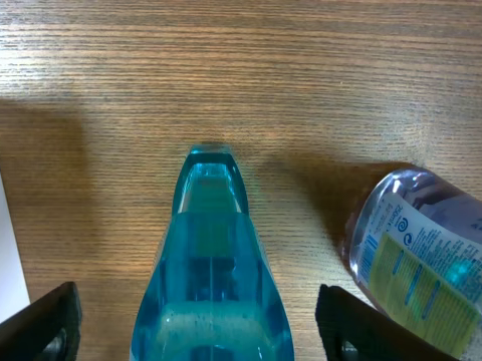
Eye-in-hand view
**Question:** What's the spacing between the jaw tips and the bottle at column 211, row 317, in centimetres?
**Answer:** 3.7 cm.

